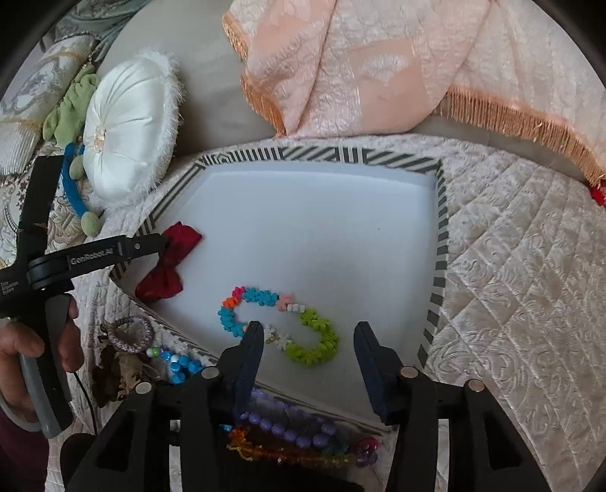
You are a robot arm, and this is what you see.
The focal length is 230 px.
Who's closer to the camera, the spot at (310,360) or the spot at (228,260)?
The spot at (310,360).
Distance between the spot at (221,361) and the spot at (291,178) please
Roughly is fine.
24 cm.
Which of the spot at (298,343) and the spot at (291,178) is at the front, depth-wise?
The spot at (298,343).
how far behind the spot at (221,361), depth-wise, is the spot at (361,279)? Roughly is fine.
9 cm.
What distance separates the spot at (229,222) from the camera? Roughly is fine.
25 cm.
